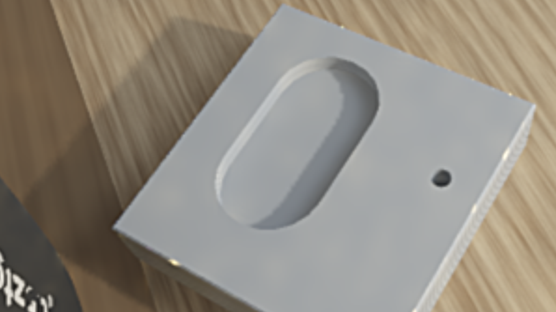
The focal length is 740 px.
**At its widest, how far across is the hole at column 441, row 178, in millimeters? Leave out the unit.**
5

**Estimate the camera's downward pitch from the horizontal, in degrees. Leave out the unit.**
57

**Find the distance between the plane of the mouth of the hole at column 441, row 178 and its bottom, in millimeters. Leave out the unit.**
6

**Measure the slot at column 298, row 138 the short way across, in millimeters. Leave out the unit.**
27

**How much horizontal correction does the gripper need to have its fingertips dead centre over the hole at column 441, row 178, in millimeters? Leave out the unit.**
70

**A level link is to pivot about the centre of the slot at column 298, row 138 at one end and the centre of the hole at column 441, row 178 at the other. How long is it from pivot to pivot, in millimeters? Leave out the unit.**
36

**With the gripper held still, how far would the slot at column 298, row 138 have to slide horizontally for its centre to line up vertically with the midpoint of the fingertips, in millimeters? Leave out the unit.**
84

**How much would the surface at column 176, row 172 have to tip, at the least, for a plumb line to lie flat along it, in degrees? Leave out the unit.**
90

